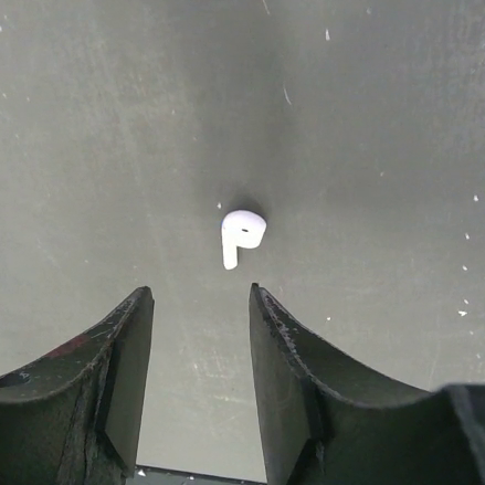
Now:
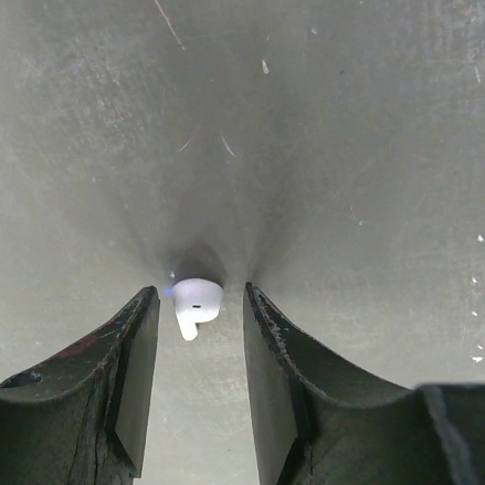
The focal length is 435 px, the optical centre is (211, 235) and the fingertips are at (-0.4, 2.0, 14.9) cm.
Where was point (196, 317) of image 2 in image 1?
[242, 241]
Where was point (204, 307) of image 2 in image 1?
[250, 233]
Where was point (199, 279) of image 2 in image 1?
[245, 212]
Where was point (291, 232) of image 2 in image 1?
[325, 176]
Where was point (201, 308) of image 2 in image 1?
[248, 233]
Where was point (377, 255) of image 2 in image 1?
[391, 204]
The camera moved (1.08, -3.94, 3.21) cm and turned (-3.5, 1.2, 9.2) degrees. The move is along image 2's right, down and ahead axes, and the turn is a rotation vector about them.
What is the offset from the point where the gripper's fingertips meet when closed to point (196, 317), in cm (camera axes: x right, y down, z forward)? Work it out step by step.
Match in image 1: (242, 241)
Lens distortion: small
Without the rotation = (242, 241) rotated by (3.5, -1.2, -9.2) degrees = (231, 210)
Shift in y = 210 - 317 = -107 px
Pixels from centre = 210 - 235 = -25 px
Depth = (focal length * move down - pixels from centre * move ahead) / shift = (435 * (-3.94) - (-25) * 3.21) / (-107) = (-1713.9 - (-80.25)) / (-107) = -1633.65 / (-107) = 15.3 cm
Right of the camera = (x - centre x) * depth / focal length = (196 - 211) * 15.3 / 435 = -0.5 cm
Down from the camera = (y - centre y) * depth / focal length = (317 - 235) * 15.3 / 435 = 2.9 cm
Offset = (right, down, depth) - fingertips = (-0.5, 2.9, 15.3) - (-0.4, 2.0, 14.9) = (-0.1, 0.9, 0.4) cm
Would the fingertips close on that exact spot? yes
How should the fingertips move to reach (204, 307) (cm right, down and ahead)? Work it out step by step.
Match in image 1: (250, 233)
Lens distortion: small
Without the rotation = (250, 233) rotated by (3.5, -1.2, -9.2) degrees = (238, 201)
Shift in y = 201 - 307 = -106 px
Pixels from centre = 201 - 235 = -34 px
Depth = (focal length * move down - pixels from centre * move ahead) / shift = (435 * (-3.94) - (-34) * 3.21) / (-106) = (-1713.9 - (-109.14)) / (-106) = -1604.76 / (-106) = 15.1 cm
Right of the camera = (x - centre x) * depth / focal length = (204 - 211) * 15.1 / 435 = -0.2 cm
Down from the camera = (y - centre y) * depth / focal length = (307 - 235) * 15.1 / 435 = 2.5 cm
Offset = (right, down, depth) - fingertips = (-0.2, 2.5, 15.1) - (-0.4, 2.0, 14.9) = (0.2, 0.5, 0.2) cm
Would the fingertips close on that exact spot? yes
